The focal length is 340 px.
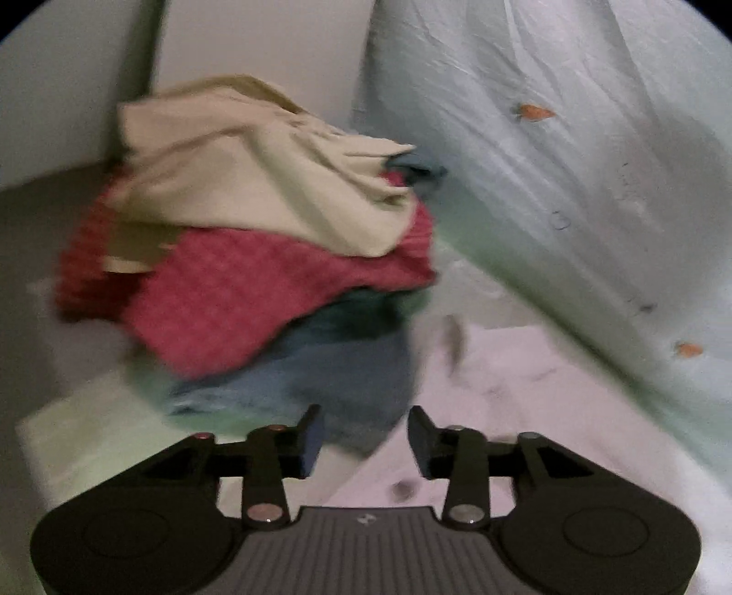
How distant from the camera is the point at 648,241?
383mm

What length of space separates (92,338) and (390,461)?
0.901 feet

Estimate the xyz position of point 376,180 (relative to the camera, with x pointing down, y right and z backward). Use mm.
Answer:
(-158, 8, -336)

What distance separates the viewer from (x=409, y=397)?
295 mm

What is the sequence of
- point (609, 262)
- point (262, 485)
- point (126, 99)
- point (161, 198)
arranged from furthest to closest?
point (609, 262) → point (126, 99) → point (161, 198) → point (262, 485)

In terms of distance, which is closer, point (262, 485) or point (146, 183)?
point (262, 485)

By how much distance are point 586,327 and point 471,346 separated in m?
0.298

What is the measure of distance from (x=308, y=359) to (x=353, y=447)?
0.085 meters

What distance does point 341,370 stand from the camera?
28.8 cm

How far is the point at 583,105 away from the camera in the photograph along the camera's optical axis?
0.368m

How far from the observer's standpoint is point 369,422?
0.850 ft

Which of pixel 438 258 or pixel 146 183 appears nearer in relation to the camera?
pixel 146 183

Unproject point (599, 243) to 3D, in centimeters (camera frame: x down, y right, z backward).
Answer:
(-13.3, 36.3, -42.7)

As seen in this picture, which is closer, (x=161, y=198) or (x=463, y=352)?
(x=161, y=198)

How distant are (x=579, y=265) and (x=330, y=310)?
40.4cm

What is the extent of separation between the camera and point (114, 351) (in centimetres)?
22.4

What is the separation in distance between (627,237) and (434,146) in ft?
1.165

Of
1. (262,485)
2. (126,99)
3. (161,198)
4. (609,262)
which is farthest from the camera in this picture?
(609,262)

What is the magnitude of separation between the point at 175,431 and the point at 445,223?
0.522 metres

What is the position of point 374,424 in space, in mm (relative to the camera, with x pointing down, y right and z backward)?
(77, 5, -260)

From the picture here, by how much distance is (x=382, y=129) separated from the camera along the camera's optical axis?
1.759 ft

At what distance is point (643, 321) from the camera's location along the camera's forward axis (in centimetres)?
41.8

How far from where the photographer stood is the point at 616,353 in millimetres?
473
